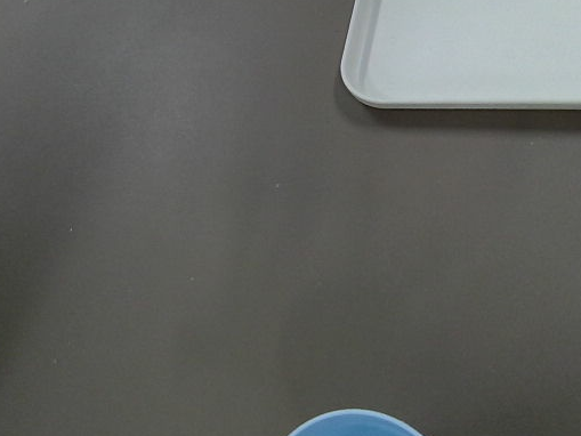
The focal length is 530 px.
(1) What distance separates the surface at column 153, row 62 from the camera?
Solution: 16.7 inches
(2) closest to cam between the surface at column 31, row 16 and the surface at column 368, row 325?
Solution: the surface at column 368, row 325
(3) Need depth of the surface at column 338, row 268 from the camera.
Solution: 12.0 inches
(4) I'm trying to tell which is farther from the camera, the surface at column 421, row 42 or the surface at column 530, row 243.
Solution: the surface at column 421, row 42
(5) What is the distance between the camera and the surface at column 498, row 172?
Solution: 11.7 inches
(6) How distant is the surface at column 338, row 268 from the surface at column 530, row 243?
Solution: 4.1 inches
